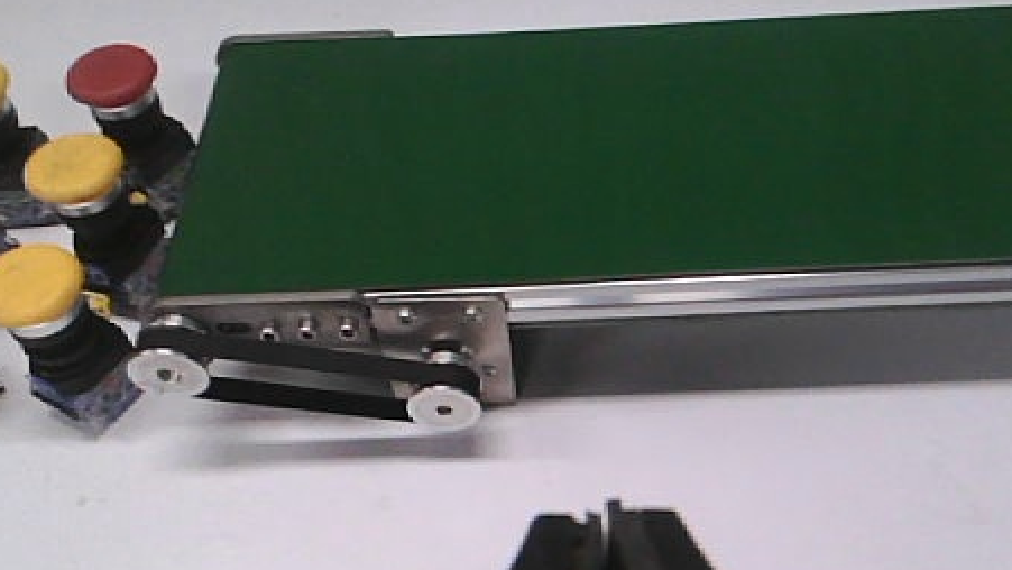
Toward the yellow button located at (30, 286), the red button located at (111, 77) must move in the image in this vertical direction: down.
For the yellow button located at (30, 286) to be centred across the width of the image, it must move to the right.
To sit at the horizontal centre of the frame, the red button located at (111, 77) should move right.
